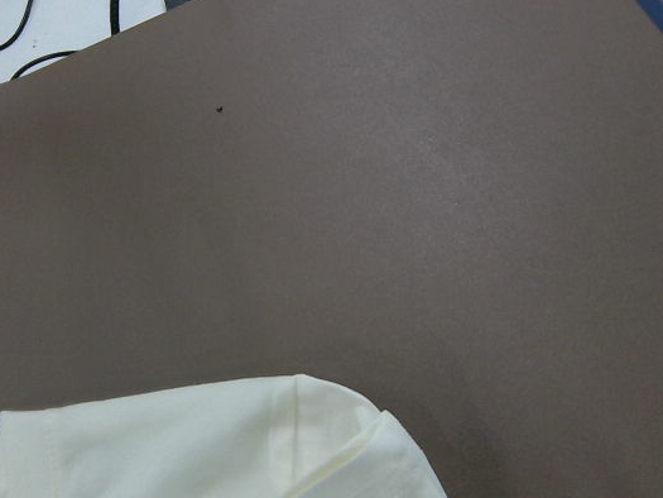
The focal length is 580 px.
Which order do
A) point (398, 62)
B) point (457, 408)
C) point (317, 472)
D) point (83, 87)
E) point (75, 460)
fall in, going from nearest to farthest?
point (317, 472) < point (457, 408) < point (75, 460) < point (398, 62) < point (83, 87)

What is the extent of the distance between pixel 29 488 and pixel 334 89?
0.23 metres

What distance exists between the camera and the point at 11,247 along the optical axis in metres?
0.30

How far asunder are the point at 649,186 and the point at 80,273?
26.5 centimetres

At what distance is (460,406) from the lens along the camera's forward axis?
0.23 meters

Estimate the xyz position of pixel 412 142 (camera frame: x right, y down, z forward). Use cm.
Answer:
(3.9, -5.1, 27.8)

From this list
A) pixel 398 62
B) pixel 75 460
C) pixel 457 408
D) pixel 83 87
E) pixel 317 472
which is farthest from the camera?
pixel 83 87

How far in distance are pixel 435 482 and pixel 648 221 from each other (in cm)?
14.1

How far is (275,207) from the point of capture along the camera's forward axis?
10.99 inches

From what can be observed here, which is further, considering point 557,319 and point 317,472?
point 557,319

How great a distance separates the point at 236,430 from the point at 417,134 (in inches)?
6.18

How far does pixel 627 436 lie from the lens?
220 millimetres

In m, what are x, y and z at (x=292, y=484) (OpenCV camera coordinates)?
(-0.015, 0.091, 0.229)

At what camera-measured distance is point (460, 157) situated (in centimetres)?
27.1

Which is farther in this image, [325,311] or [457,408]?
[325,311]

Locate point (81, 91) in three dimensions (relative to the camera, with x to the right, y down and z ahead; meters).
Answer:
(-0.140, -0.088, 0.326)

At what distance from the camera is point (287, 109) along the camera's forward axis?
0.976 feet

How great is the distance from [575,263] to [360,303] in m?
0.09

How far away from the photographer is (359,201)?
10.73 inches

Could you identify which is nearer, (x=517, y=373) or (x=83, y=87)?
(x=517, y=373)

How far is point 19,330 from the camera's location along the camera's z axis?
28.1cm

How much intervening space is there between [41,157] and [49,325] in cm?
9.6

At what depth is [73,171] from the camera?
0.31m
